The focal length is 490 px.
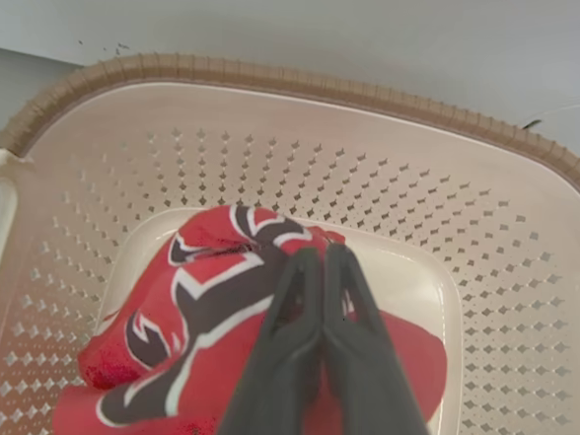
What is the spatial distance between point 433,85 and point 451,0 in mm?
72

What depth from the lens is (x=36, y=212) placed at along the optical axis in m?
0.229

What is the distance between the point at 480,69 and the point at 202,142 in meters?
0.163

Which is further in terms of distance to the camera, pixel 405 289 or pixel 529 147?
pixel 405 289

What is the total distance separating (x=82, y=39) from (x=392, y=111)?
8.59 inches

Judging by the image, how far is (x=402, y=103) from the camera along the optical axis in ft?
0.784

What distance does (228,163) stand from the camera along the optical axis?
0.970 feet

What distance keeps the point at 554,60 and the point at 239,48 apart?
0.597 feet

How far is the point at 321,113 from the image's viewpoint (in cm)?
25.3

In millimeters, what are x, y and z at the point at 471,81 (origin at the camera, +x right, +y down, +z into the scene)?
(108, -81, 284)

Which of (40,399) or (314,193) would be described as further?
(314,193)

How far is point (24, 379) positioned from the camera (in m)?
0.232

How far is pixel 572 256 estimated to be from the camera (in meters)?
0.264

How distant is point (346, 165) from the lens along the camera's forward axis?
292 mm

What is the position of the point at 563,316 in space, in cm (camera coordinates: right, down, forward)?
(16.0, 5.8, 27.1)

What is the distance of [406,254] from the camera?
0.361 metres

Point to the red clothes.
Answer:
[148,362]
